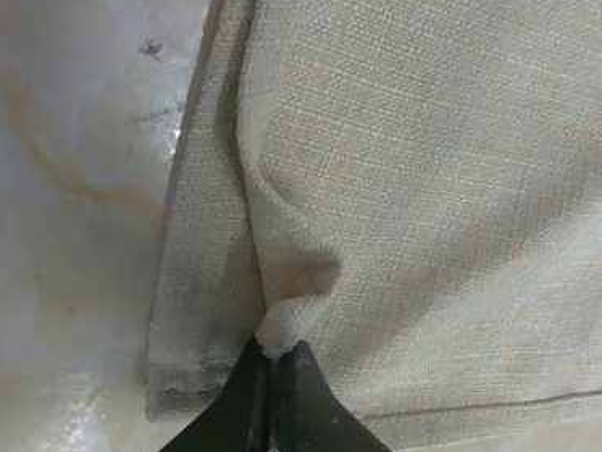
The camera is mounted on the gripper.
[request] Guess how far the spot at (464, 54) is from the lens. Give it in centimeters. Just the number.
[reply] 13
[request] If I'm looking through this camera, how far away is the spot at (347, 322) (centimeters)? Just the number.
[reply] 15
[request] How far is the spot at (197, 252) from me, looking through this camera (centimeters)? Just the number.
[reply] 13
